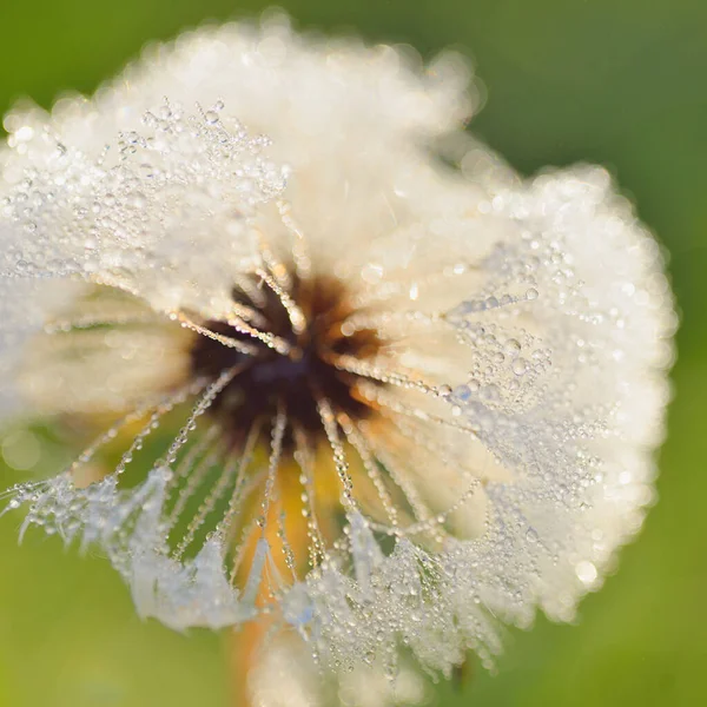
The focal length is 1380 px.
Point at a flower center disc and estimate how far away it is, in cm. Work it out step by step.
Location: (292, 367)
Edge pixels: (215, 402), (354, 310)
Apparent span = sqrt((354 - 215)^2 + (402 - 310)^2) = 167 px
Real span: about 1.1 cm
Depth = focal length * real span / apparent span = 1380 * 1.1 / 167 = 9.1 cm
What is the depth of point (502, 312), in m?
0.09
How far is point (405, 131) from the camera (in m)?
0.10
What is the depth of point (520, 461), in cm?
8.2
